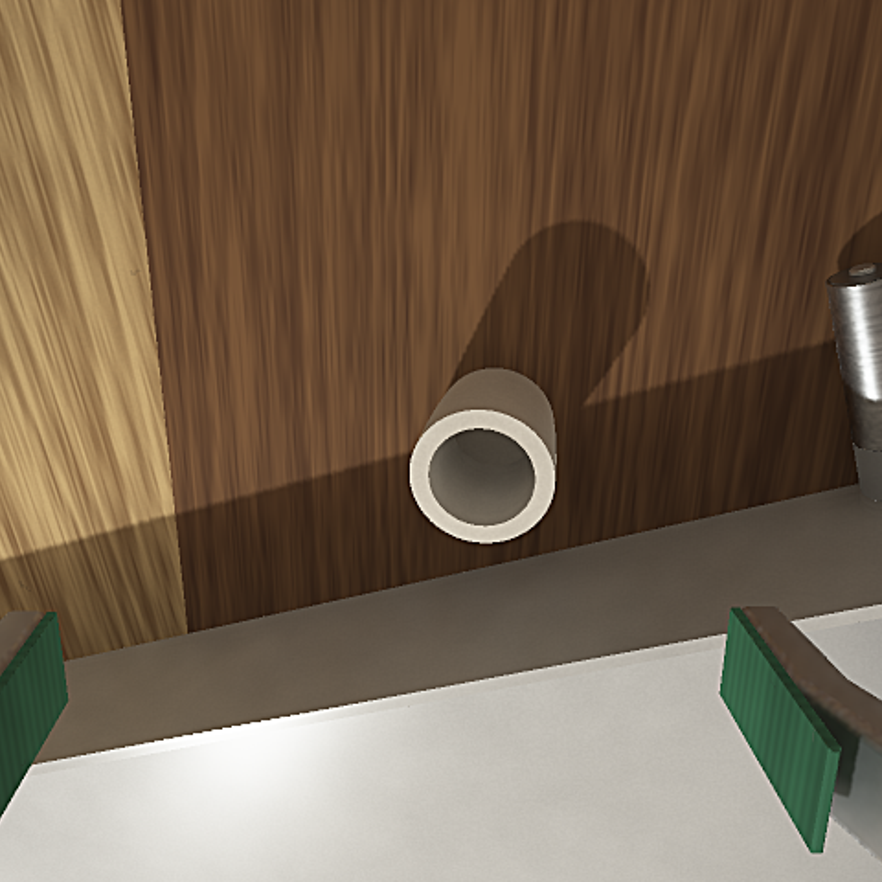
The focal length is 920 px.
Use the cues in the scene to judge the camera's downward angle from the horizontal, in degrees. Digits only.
66
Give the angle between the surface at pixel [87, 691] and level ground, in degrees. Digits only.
90
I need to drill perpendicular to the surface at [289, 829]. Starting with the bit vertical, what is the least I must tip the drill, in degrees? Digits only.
0
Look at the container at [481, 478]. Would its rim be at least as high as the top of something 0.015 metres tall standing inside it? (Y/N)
Y
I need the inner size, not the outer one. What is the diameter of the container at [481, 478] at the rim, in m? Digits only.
0.023
